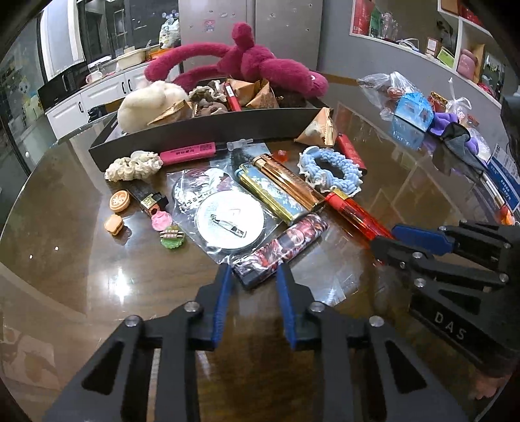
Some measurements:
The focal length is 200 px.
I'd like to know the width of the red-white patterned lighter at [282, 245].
18 millimetres
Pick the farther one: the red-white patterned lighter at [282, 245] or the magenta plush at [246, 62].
The magenta plush
